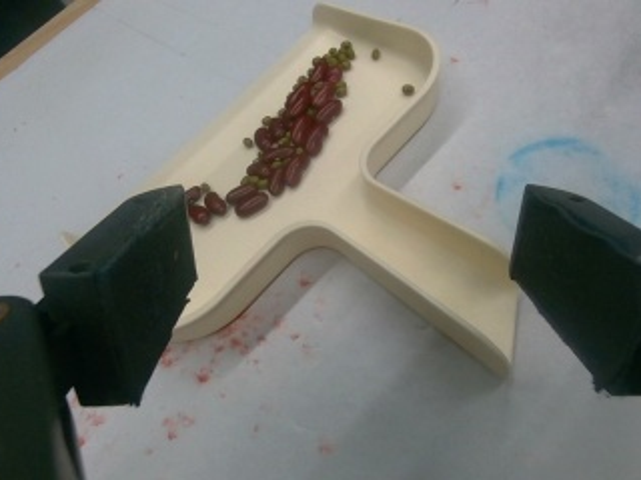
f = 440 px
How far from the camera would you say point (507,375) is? Approx. 5.0 inches
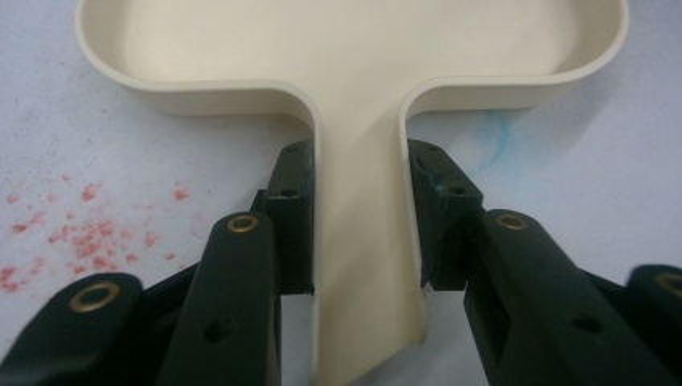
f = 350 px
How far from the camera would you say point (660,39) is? Approx. 5.3 inches
